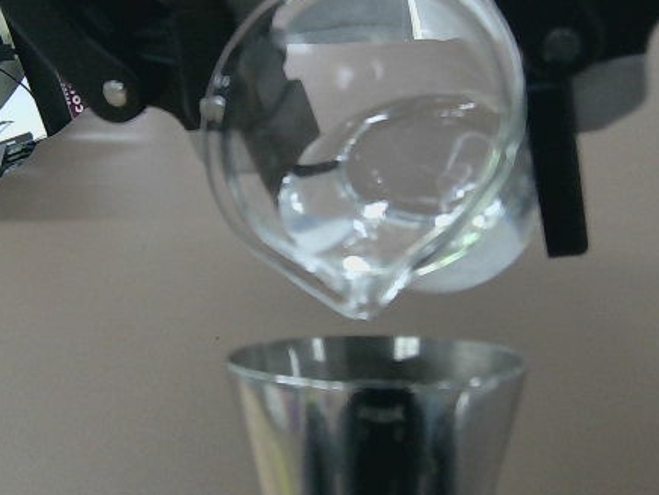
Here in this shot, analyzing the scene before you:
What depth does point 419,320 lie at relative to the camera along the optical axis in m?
0.492

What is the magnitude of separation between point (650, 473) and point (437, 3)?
12.68 inches

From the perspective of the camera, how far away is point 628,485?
0.359 meters

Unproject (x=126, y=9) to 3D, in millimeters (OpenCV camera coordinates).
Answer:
(-43, -51, 148)

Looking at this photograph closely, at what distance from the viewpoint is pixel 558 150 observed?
12.6 cm

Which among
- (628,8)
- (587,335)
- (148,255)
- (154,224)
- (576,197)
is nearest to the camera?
(628,8)

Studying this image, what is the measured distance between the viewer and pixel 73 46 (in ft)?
0.455

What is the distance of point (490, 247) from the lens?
5.07 inches

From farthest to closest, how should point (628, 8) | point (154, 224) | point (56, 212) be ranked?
point (56, 212) > point (154, 224) > point (628, 8)

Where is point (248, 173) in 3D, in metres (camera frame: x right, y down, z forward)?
(-0.016, -0.014, 0.136)

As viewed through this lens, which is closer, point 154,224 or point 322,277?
point 322,277

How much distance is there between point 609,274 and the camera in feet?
1.682

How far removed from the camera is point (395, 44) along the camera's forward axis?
0.422 ft

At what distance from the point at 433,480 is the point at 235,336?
0.394 meters

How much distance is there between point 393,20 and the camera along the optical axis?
0.415 feet

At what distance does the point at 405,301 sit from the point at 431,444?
400 millimetres

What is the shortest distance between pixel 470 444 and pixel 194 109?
0.267 feet

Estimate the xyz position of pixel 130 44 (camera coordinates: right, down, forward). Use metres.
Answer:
(-0.042, -0.042, 0.145)

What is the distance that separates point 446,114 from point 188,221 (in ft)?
1.828

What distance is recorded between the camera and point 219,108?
13.4 cm

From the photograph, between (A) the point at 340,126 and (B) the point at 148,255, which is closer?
(A) the point at 340,126

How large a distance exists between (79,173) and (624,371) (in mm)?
615

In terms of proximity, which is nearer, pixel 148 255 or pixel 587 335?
pixel 587 335
